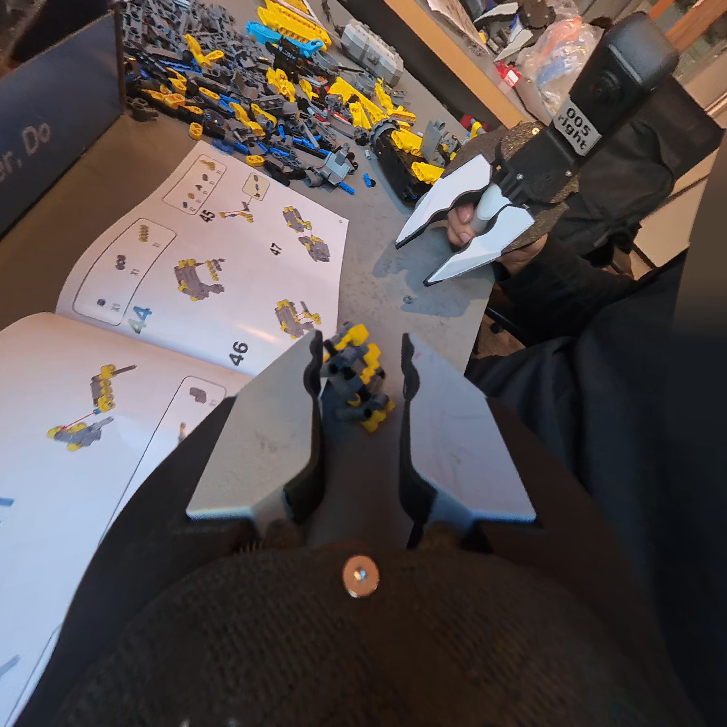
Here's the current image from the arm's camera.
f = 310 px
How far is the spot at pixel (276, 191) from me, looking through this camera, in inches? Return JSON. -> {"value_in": 9.8}
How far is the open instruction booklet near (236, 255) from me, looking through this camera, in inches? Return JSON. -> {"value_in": 7.5}
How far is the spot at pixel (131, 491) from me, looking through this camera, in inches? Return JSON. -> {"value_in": 4.4}
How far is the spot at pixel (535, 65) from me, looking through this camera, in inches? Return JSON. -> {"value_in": 31.2}
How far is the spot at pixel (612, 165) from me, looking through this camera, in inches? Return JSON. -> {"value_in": 36.7}
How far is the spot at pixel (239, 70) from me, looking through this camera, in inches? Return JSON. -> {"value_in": 11.5}
